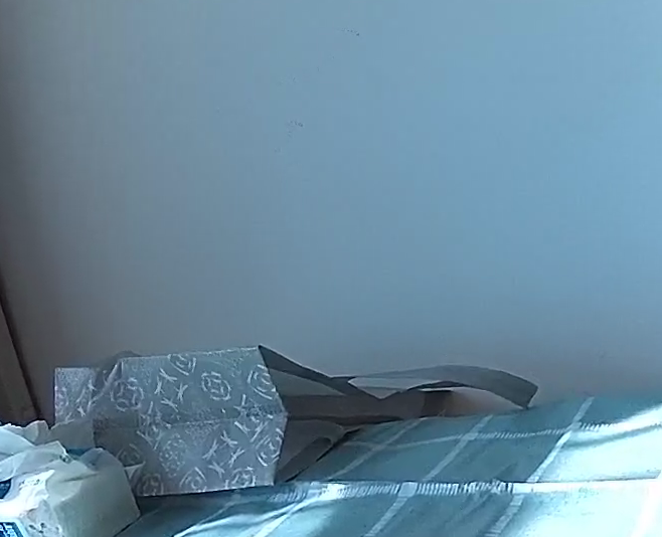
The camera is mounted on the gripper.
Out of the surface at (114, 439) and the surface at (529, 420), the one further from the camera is the surface at (114, 439).
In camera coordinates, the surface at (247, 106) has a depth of 36.7 inches.
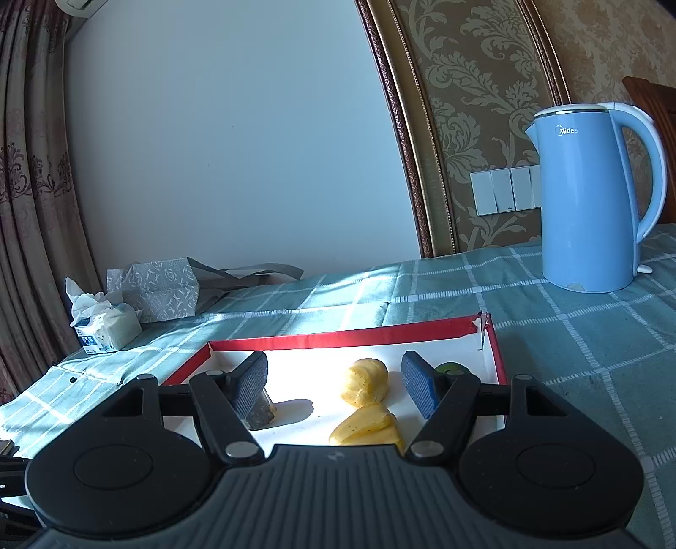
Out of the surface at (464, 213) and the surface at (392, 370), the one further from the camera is the surface at (464, 213).
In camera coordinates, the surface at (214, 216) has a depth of 32.8 inches.
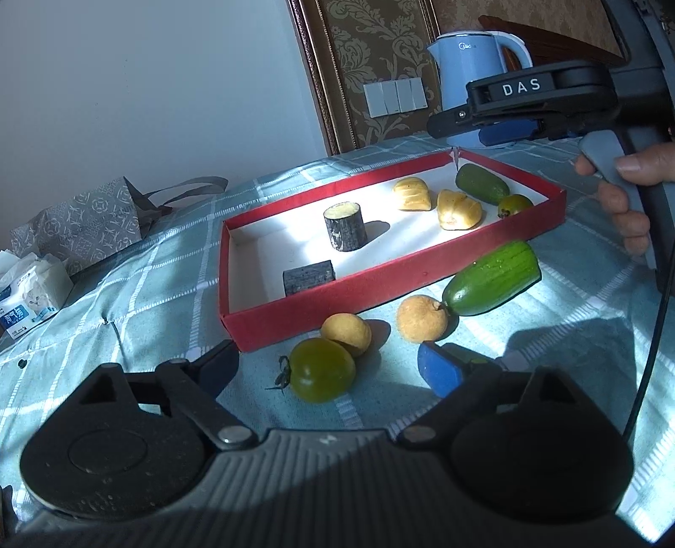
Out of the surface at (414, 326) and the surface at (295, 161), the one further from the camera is the surface at (295, 161).
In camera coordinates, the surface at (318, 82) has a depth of 24.6 inches.
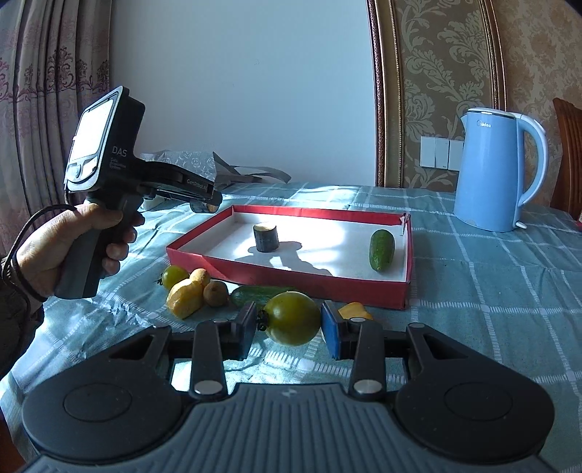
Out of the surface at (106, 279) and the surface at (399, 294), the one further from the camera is the surface at (106, 279).
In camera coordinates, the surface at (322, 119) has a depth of 31.4 inches.
